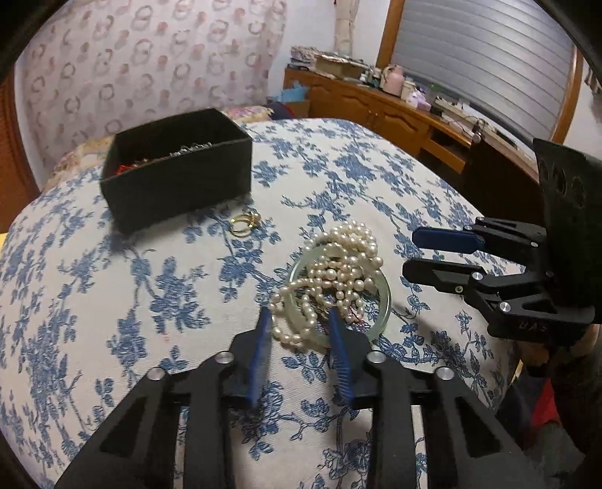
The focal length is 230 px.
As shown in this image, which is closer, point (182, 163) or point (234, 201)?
point (182, 163)

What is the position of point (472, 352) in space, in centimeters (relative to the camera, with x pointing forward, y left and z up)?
(13.4, -13.6, -7.6)

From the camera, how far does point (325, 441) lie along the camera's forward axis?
9.4 centimetres

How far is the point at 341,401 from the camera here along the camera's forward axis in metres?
0.110

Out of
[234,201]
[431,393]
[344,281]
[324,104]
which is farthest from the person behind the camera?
[324,104]

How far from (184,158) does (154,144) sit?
12.5cm

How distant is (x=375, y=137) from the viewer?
1.250 feet

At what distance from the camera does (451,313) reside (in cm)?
15.6

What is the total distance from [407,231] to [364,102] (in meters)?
1.464

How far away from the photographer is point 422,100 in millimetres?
1055

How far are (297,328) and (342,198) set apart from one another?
0.480 feet

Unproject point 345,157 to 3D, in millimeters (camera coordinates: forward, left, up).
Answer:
(294, -62, 136)

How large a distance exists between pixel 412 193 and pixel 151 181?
28.4 cm

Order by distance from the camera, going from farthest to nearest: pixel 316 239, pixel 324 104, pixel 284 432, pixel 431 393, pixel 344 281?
pixel 324 104 > pixel 316 239 > pixel 344 281 > pixel 284 432 > pixel 431 393

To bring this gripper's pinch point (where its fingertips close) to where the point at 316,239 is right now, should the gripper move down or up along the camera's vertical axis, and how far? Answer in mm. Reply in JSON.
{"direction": "up", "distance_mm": 48}

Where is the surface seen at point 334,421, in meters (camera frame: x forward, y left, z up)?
(0.102, -0.018, -0.090)

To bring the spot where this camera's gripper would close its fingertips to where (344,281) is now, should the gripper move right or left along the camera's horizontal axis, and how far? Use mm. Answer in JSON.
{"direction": "right", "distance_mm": 28}

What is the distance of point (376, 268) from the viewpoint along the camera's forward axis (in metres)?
0.151

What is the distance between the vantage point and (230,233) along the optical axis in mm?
177

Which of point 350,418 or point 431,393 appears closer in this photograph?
point 431,393

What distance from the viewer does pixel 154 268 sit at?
145 mm

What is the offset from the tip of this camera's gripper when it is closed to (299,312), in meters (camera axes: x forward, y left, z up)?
(0.002, 0.000, 0.002)

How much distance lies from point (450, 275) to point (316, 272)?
3.36 inches

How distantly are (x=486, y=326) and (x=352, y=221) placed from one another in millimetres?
162

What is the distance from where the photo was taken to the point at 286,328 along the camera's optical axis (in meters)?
0.134

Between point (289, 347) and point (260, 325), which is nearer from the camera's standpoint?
point (260, 325)

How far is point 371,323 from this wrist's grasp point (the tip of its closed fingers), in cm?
5.0
